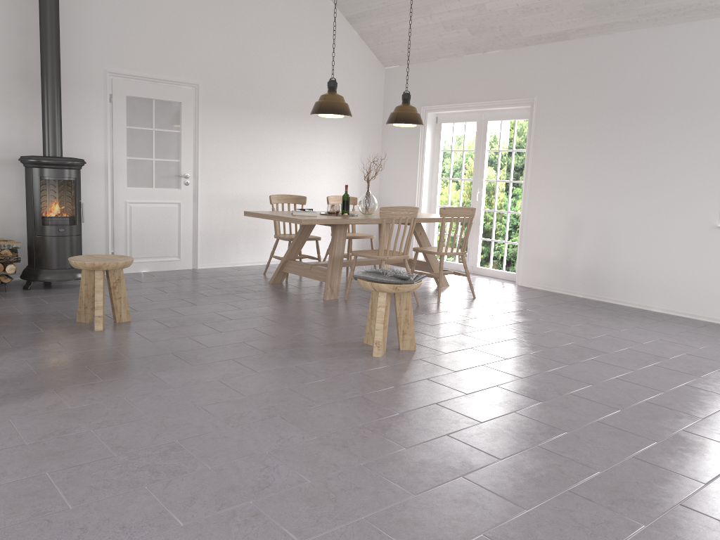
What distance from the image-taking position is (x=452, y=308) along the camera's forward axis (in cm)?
564

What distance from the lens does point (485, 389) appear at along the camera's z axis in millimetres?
3471

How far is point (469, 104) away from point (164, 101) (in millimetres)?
3523

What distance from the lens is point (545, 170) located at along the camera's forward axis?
6.77 metres

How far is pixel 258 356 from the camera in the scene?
3873mm

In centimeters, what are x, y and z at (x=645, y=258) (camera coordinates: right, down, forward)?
(274, -11, 599)

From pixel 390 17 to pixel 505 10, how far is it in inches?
62.4

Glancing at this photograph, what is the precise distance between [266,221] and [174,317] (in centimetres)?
308

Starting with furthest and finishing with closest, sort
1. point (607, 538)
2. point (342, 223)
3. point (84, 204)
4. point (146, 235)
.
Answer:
point (146, 235) > point (84, 204) > point (342, 223) > point (607, 538)

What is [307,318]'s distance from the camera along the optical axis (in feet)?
16.3

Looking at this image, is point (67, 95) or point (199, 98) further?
point (199, 98)

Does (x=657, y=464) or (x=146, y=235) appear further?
(x=146, y=235)

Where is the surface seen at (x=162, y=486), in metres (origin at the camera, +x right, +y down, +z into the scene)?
(-0.71, 0.78, 2.24)

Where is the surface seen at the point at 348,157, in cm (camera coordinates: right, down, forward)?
(-16, -152, 839)

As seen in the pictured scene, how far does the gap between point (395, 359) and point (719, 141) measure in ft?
12.0

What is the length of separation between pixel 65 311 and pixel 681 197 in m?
5.39

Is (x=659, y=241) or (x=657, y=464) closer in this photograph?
(x=657, y=464)

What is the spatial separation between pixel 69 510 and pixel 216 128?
5642mm

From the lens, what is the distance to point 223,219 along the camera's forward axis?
7331 millimetres

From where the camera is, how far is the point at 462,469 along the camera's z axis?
2485 millimetres

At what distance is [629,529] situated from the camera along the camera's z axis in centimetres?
210

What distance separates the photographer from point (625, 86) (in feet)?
19.8

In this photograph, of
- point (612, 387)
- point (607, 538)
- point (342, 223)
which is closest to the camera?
point (607, 538)
